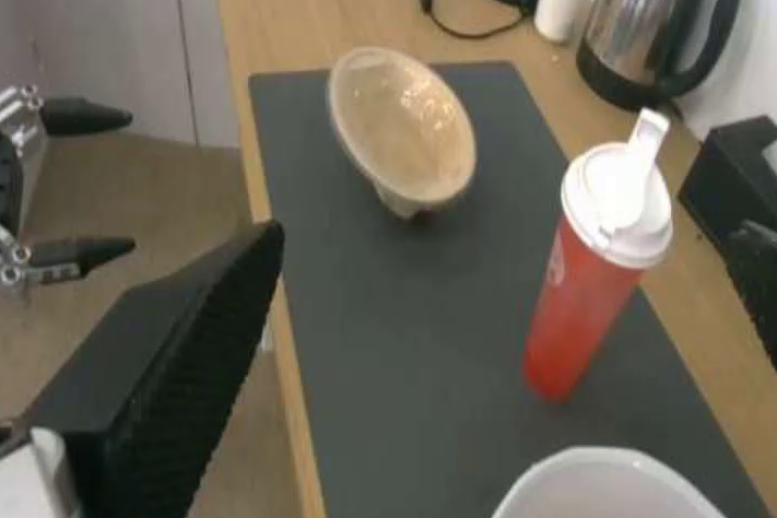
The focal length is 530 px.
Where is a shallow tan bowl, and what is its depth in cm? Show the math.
Pixel: (403, 127)
Edges: (347, 53), (455, 197)
Span in pixels = √((455 − 347)² + (197 − 53)²) = 180 px
True span ≈ 20.7 cm
Depth = focal length × true span ÷ span in pixels = 530 × 20.7 ÷ 180 = 61.0 cm
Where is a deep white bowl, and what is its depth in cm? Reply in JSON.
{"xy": [611, 510], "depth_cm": 41.5}
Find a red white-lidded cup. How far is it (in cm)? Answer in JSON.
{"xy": [593, 282], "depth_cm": 41.2}
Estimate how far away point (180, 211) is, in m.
1.62
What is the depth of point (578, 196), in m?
0.41
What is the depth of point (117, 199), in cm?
159.2
